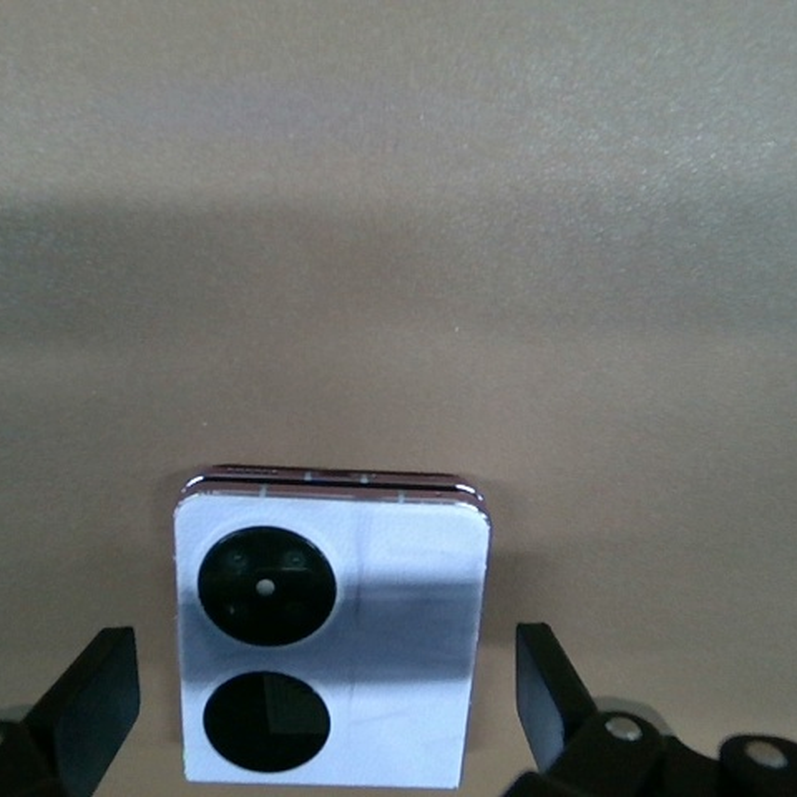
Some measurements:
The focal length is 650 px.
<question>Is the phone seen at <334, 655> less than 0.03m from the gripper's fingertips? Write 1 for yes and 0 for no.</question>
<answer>1</answer>
